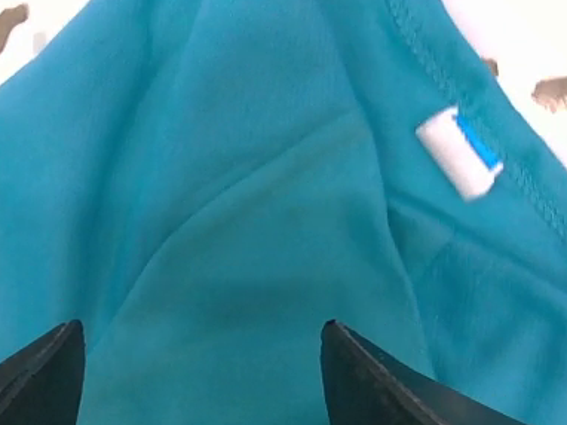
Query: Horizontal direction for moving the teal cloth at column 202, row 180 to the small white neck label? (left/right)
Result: right
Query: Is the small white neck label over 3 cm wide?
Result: No
